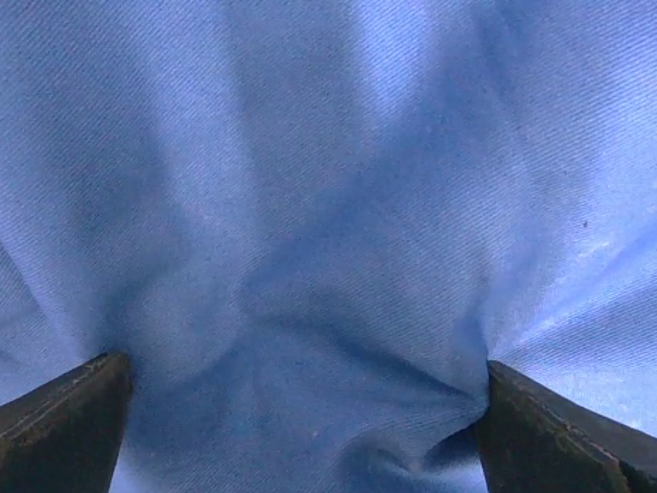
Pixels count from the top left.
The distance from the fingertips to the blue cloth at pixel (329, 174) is 49 millimetres.
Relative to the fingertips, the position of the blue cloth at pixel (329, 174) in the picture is higher.
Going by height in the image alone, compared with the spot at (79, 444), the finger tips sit higher.
